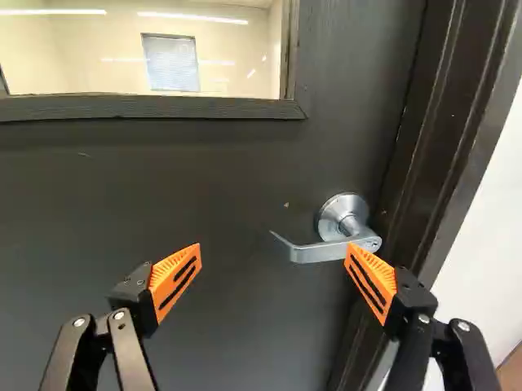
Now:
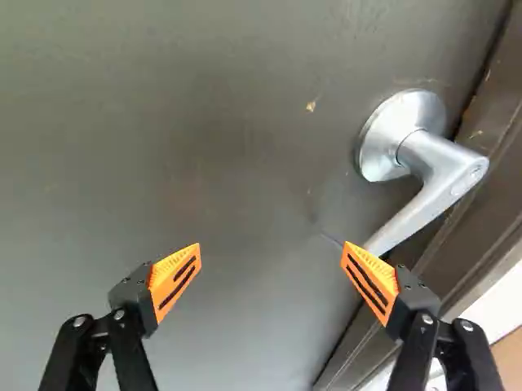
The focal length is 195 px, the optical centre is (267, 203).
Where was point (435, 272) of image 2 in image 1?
hidden
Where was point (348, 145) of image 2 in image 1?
[310, 221]
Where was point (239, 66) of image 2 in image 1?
[249, 191]
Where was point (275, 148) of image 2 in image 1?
[268, 225]
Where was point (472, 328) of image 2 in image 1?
on the gripper
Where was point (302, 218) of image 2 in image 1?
[286, 265]
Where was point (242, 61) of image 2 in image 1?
[251, 189]
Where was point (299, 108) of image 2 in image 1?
[280, 206]
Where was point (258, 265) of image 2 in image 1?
[258, 299]
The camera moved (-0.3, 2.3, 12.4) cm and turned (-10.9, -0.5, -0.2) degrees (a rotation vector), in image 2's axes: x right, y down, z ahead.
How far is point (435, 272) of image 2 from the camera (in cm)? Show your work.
In image 1: hidden, so can't triangulate
Estimated depth ≈ 22.8 cm
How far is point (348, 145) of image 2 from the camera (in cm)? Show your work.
In image 1: (310, 221)
Lens distortion: small
With the camera's turn undone = (310, 221) rotated by (10.9, 0.5, 0.2) degrees = (312, 184)
Parallax in y = 184 - 145 = 39 px
Pixels from centre = 184 - 203 = -19 px
Depth = (focal length * move down - pixels from centre * move ahead) / parallax = (195 * 2.3 - (-19) * 12.4) / 39 = (448.5 - (-235.6)) / 39 = 684.1 / 39 = 17.5 cm
